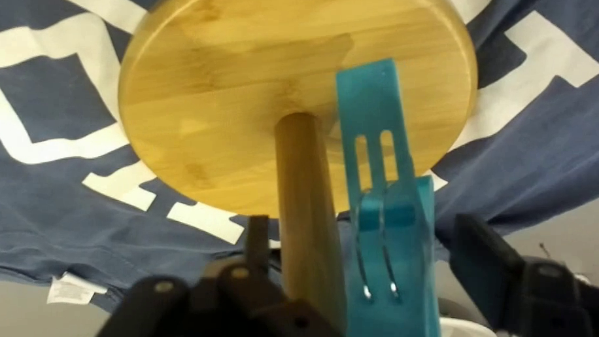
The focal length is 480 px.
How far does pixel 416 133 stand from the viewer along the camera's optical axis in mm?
235

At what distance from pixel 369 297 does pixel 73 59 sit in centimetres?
15.6

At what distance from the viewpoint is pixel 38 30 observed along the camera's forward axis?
18.9 centimetres

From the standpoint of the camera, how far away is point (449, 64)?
204mm

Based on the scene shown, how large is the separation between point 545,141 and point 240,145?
16.3 centimetres

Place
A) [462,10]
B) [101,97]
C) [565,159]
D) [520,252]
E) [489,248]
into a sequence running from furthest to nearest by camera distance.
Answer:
1. [520,252]
2. [565,159]
3. [101,97]
4. [462,10]
5. [489,248]

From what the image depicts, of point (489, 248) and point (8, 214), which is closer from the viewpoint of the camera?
point (489, 248)

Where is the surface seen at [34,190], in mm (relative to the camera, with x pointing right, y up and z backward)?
(-154, -13, -270)

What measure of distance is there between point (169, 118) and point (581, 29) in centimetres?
18.0

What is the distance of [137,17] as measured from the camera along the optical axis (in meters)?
0.19

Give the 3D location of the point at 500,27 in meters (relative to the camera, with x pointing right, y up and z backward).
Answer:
(0.082, 0.058, -0.205)

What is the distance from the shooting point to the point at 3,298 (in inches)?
14.91

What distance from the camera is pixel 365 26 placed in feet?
0.61

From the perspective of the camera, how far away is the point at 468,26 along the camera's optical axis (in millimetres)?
203

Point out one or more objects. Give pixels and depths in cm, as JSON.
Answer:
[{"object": "peg", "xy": [389, 283], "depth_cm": 15.6}]

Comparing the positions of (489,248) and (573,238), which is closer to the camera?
(489,248)

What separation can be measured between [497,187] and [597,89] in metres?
0.08

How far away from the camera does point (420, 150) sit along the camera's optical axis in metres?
0.24
